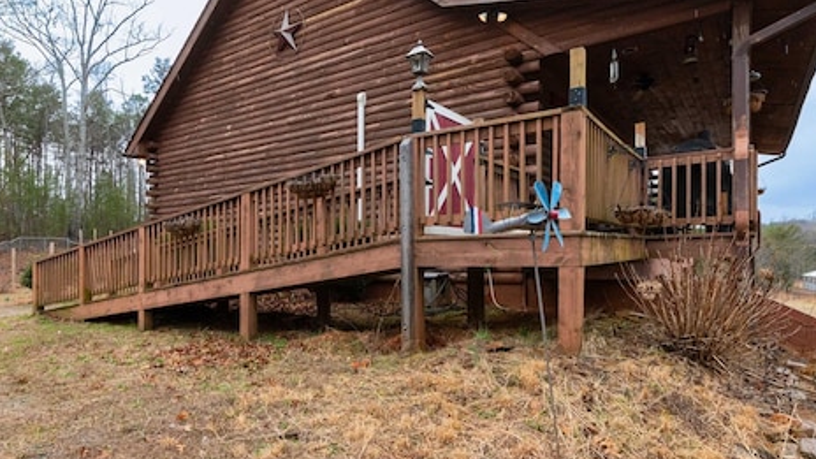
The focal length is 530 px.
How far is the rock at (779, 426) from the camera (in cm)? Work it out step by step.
Edge pixels: (765, 423), (799, 423)
Physical size ≈ 19.9 cm
Size in pixels = 799 - 765 = 34 px
Depth = focal length * physical size / size in pixels = 530 * 19.9 / 34 = 310.2 cm
